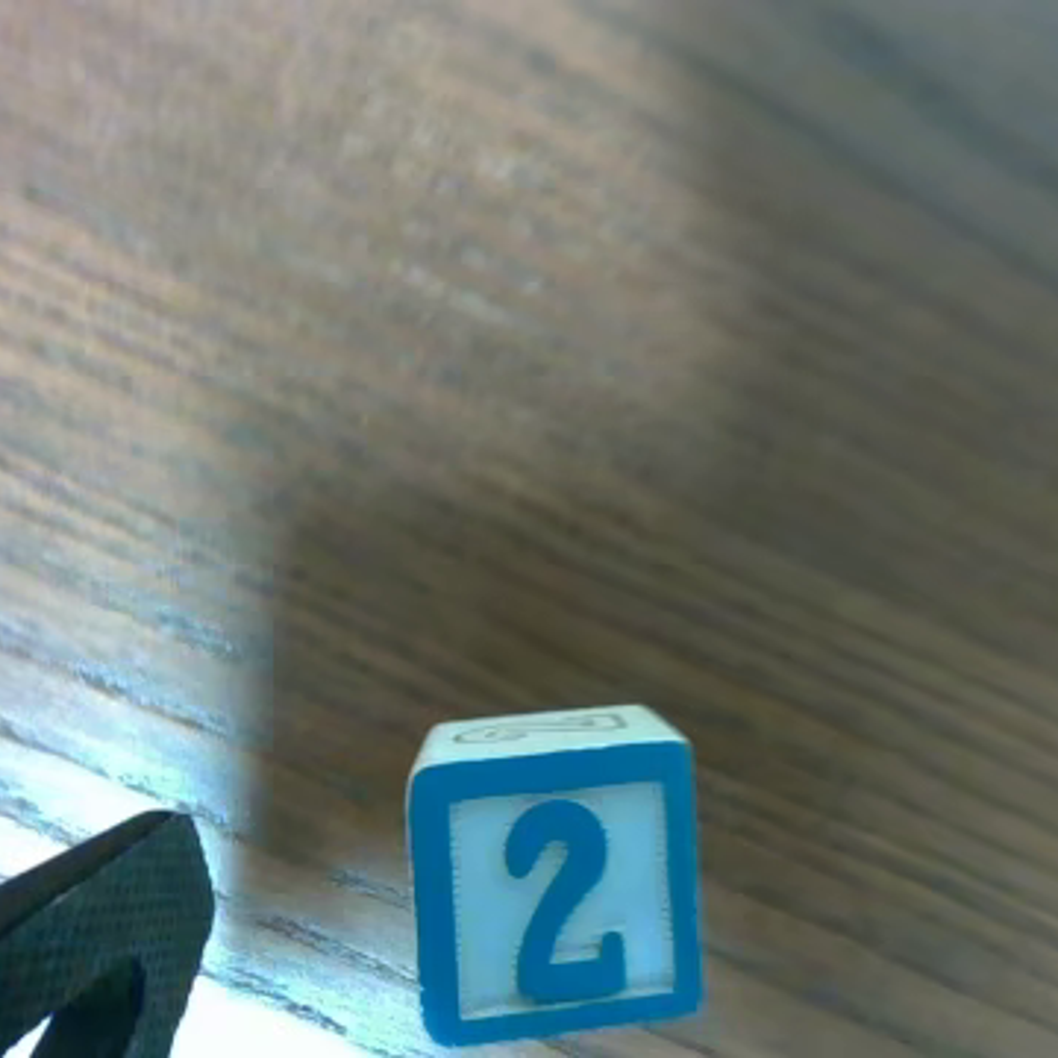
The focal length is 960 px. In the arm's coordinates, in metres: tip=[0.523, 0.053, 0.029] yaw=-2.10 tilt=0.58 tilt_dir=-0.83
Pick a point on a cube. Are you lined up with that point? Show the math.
Cube: at (548, 792)
Spot straight below the gripper: (641, 857)
Offset right in the picture ~ -0.010 m
Offset up in the picture ~ 0.007 m
Picture right, in the arm's axes = (cos(yaw), sin(yaw)) = (cos(-2.10), sin(-2.10)) = (-0.505, -0.863)
Picture up, in the arm's axes = (-sin(yaw), cos(yaw)) = (0.863, -0.505)
Move = offset right * picture right + offset up * picture up = -0.010 * (-0.505, -0.863) + 0.007 * (0.863, -0.505) = (0.011, 0.005) m
Goal = tip + move = (0.523, 0.053) + (0.011, 0.005) = (0.534, 0.058) m
Distance to move = sqrt(0.011**2 + 0.005**2) = 0.012 m
Lined up (within 0.02 m)? 0.012 < 0.02, so yes
